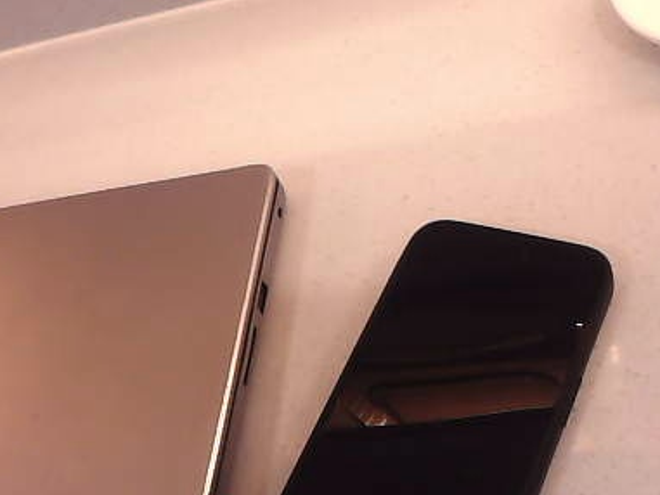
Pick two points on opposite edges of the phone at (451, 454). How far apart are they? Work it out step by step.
True size ≈ 7.9 cm
Opposite edges: (324, 408), (539, 487)
Size in the image = √((539 − 324)² + (487 − 408)²) = 229 px
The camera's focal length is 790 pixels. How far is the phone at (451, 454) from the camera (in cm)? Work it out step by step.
Depth = focal length × true size ÷ size in the image = 790 × 7.9 ÷ 229 = 27.3 cm
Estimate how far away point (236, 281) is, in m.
0.313
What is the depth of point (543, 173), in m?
0.321
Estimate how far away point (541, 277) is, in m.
0.280
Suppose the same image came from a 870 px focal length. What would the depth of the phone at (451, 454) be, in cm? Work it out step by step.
Depth = focal length × true size ÷ size in the image = 870 × 7.9 ÷ 229 = 30.0 cm
